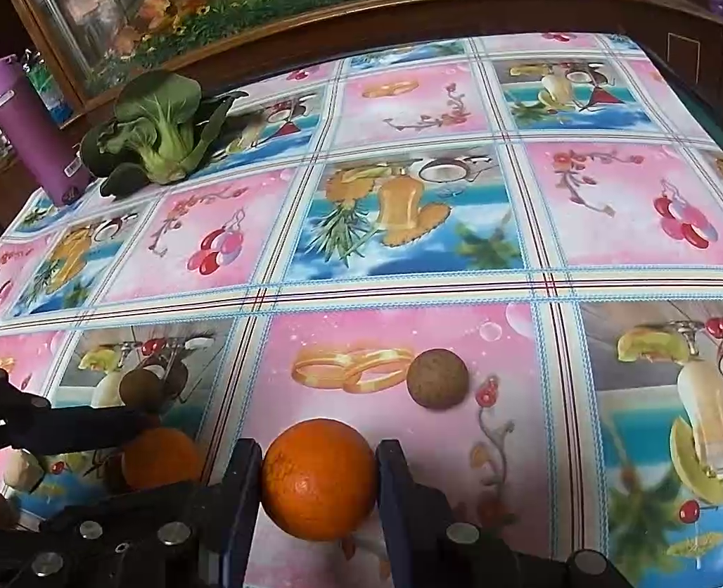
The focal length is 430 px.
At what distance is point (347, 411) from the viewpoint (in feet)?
0.532

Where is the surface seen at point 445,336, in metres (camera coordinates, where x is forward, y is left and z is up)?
(0.176, -0.035, -0.017)

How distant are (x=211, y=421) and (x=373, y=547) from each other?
0.088m

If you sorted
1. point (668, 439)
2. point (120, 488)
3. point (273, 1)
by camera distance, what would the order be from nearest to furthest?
point (668, 439) → point (120, 488) → point (273, 1)

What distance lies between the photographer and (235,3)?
983 millimetres

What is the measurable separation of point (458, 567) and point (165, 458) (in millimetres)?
118

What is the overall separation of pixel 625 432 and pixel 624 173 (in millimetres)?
172

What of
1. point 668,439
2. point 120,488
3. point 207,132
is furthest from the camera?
point 207,132

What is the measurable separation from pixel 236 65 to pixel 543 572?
4.077 ft

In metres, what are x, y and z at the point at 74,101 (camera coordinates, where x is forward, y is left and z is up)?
(1.090, 0.910, 0.667)

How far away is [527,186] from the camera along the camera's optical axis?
23.5 centimetres

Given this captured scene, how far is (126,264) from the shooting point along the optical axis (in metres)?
0.280

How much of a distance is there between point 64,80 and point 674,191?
153.4 centimetres

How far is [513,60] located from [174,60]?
1.058 m

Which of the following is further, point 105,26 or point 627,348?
point 105,26

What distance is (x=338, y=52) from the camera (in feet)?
3.302

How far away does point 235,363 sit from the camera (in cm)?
19.1

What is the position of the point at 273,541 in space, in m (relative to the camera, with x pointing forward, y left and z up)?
(0.131, 0.030, -0.086)

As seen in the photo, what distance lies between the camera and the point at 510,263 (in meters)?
0.197

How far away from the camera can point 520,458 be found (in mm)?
135

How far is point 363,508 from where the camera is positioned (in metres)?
0.099

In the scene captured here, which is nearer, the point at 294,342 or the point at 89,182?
the point at 294,342

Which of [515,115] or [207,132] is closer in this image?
[515,115]
